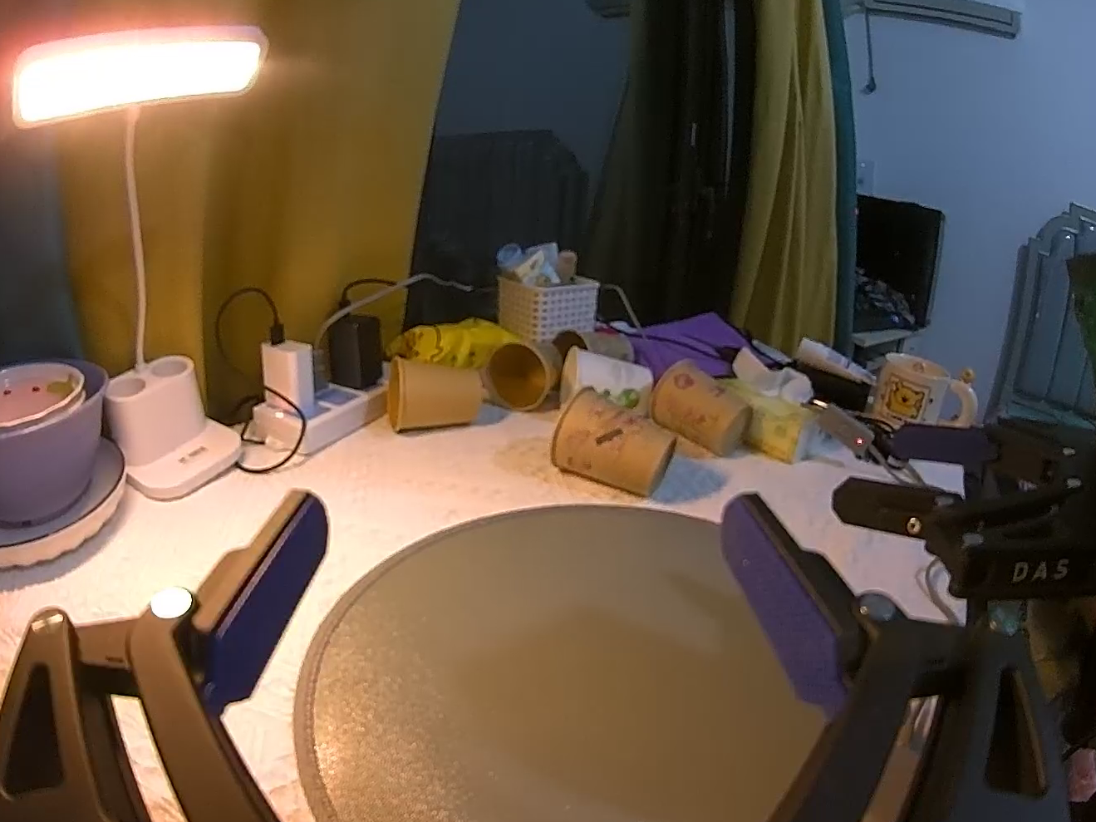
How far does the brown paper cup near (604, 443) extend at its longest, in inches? Approx. 3.5in.
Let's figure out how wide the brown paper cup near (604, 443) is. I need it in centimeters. Approx. 5.8cm.
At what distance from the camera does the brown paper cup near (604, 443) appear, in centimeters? Approx. 37.3cm.
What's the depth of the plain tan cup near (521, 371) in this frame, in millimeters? Approx. 536mm.
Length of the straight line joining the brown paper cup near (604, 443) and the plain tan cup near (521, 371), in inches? Approx. 7.1in.
